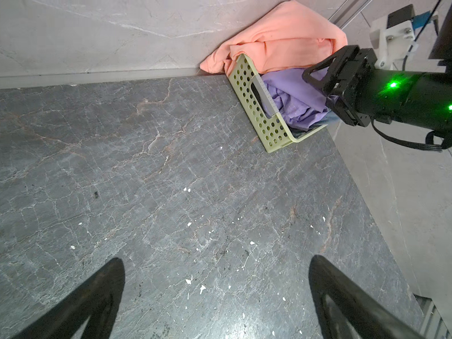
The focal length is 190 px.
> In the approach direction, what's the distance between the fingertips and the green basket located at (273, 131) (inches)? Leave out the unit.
12.2
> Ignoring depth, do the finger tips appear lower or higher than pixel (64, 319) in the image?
higher
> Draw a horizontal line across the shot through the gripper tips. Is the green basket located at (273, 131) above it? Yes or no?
yes
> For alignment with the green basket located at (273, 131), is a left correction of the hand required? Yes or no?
no
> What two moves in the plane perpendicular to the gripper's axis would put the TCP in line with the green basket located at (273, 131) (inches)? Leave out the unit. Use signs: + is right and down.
[4.6, 1.3]
